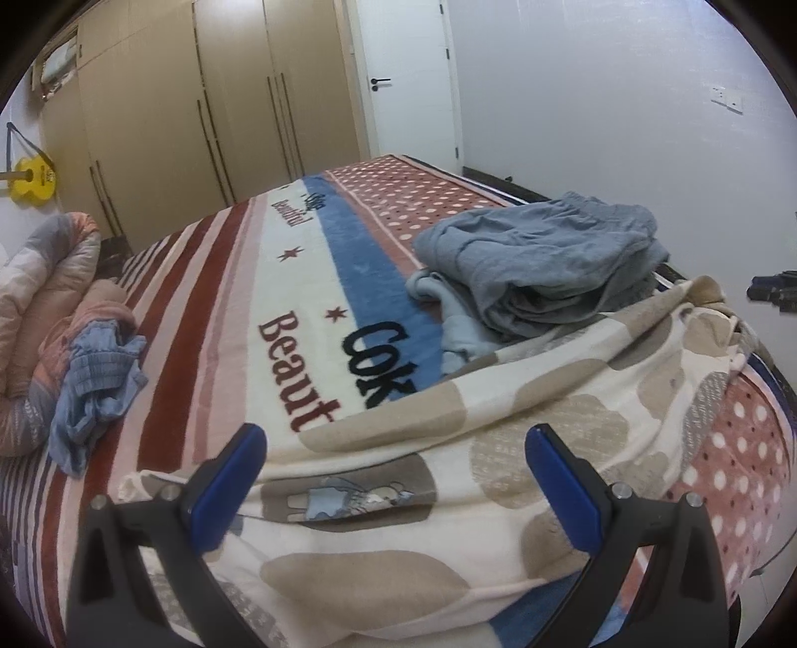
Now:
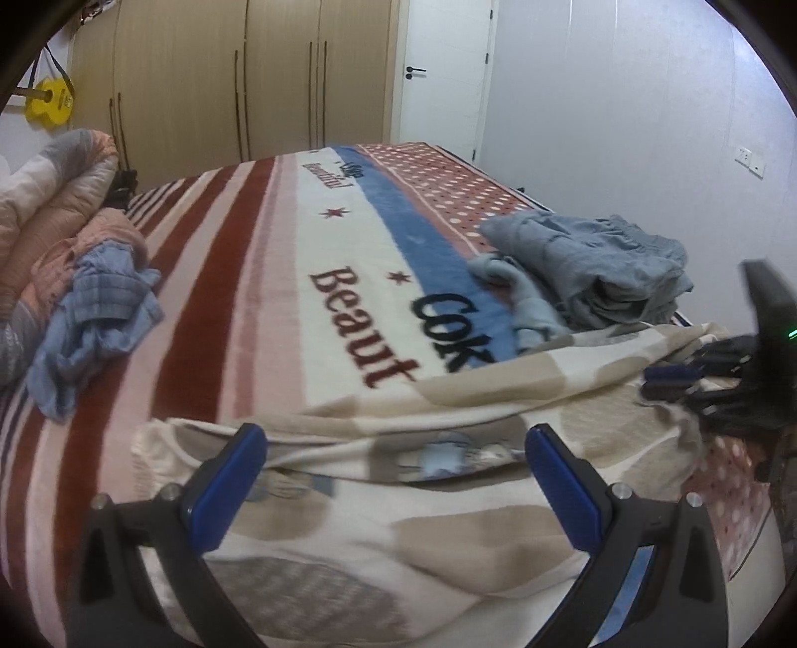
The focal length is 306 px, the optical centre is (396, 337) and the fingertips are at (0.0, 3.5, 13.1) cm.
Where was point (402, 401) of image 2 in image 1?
[291, 450]
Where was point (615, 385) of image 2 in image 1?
[551, 401]
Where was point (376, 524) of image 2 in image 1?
[272, 556]
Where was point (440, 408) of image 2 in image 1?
[326, 455]
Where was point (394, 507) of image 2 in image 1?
[287, 543]
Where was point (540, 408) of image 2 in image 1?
[442, 444]
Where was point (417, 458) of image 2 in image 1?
[306, 500]
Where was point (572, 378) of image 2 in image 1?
[476, 408]
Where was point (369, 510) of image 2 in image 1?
[267, 543]
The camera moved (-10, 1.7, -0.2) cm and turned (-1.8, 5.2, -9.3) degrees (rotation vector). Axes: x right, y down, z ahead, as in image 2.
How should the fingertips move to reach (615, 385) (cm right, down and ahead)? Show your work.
Same point in image 1: (551, 401)
Lens distortion: too large to triangulate
Depth ≈ 21.5 cm
Right of the camera ≈ 19.1 cm
Down from the camera ≈ 4.2 cm
Offset = (right, down, depth) - fingertips = (19.1, 4.2, 21.5) - (0.0, 3.5, 13.1) = (19.1, 0.7, 8.4) cm
Between the fingers? no
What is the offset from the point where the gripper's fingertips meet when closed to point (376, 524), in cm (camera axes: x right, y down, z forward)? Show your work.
Same point in image 1: (272, 556)
Lens distortion: too large to triangulate
Depth ≈ 14.1 cm
Right of the camera ≈ -1.1 cm
Down from the camera ≈ 10.0 cm
Offset = (right, down, depth) - fingertips = (-1.1, 10.0, 14.1) - (0.0, 3.5, 13.1) = (-1.1, 6.5, 1.0) cm
Between the fingers? no
